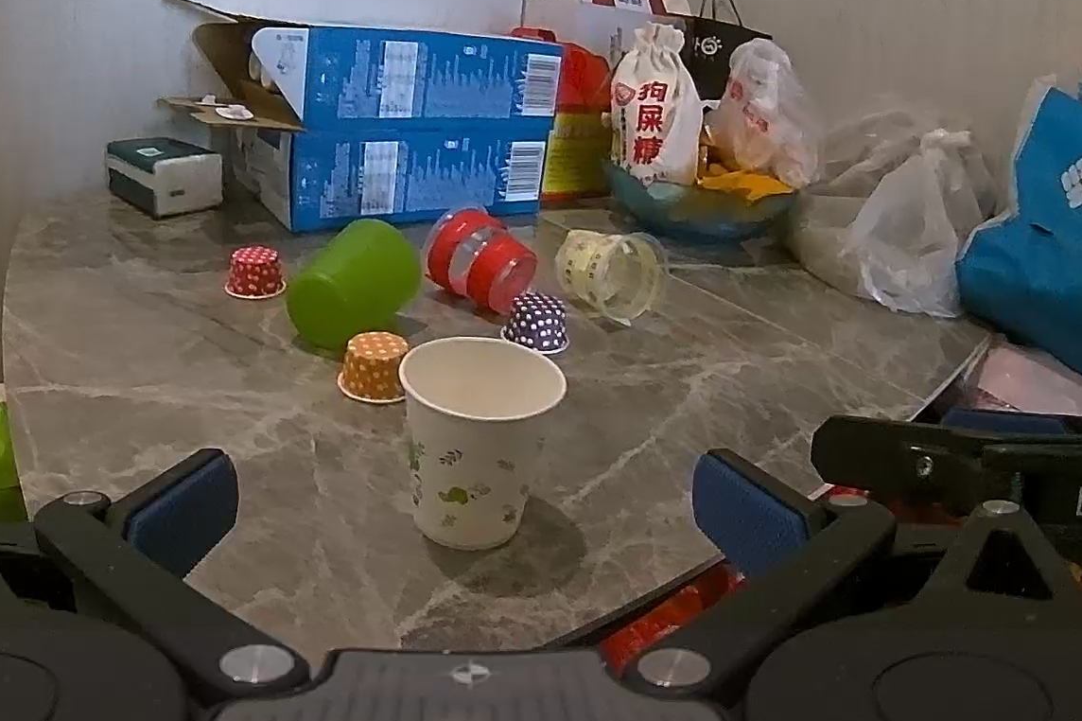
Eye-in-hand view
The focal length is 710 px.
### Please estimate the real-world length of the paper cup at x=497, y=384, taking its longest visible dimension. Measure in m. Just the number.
0.095

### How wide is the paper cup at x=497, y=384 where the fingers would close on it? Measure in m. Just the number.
0.056

